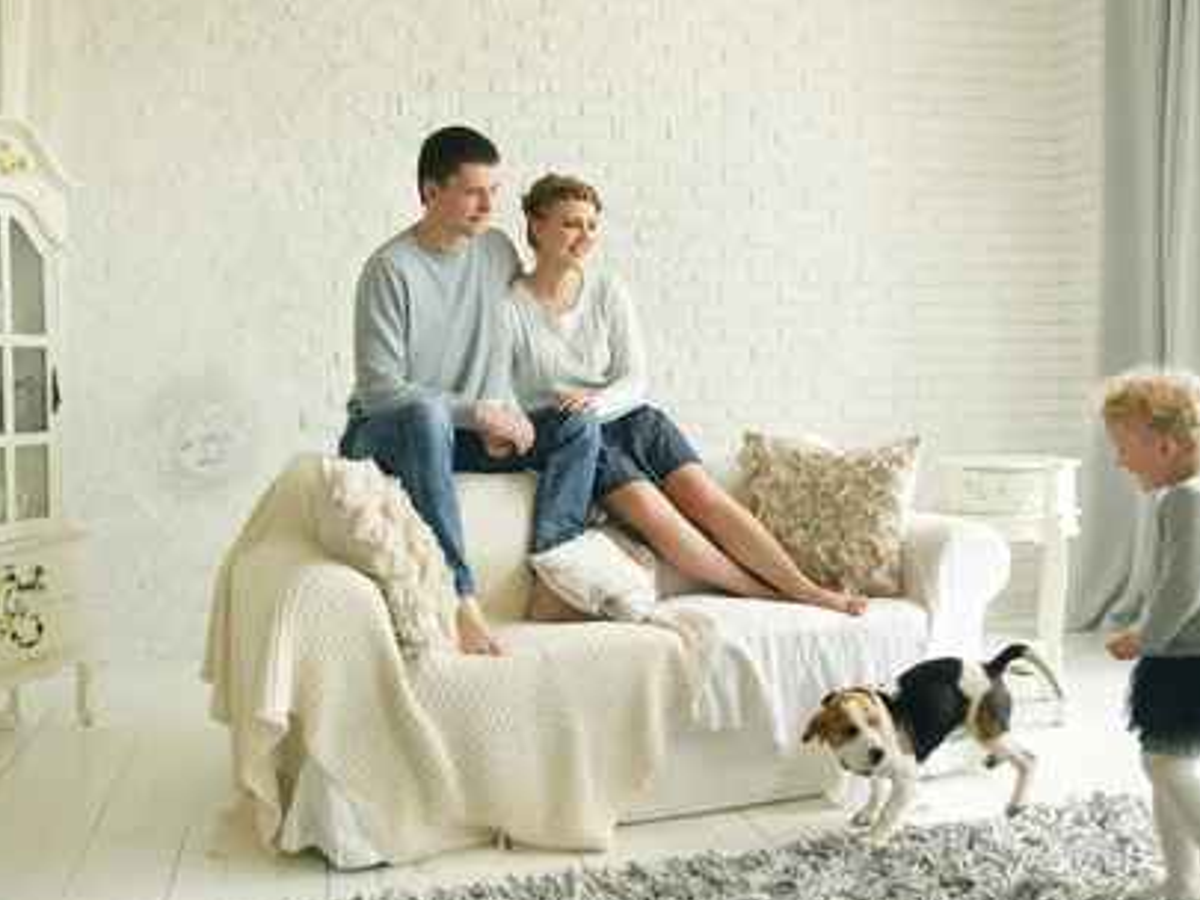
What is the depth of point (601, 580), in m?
2.97
